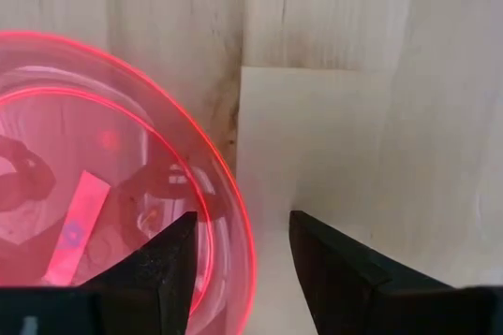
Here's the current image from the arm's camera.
[request] In your own frame, how far and which ways do you need to move to touch the translucent red-pink plate at (62,187)?
1) left 0.071 metres / up 0.008 metres / forward 0.011 metres
2) right 0.071 metres / up 0.008 metres / forward 0.011 metres
[reply] 1
